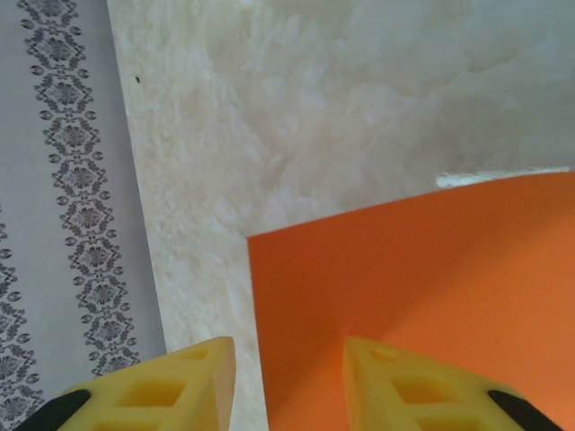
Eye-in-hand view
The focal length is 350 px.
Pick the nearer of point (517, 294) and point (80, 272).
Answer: point (517, 294)
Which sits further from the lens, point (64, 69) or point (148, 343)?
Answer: point (148, 343)
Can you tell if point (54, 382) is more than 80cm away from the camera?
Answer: no
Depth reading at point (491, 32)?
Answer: 14.1cm
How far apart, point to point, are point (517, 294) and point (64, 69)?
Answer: 58.5cm
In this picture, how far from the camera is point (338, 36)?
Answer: 19.9cm
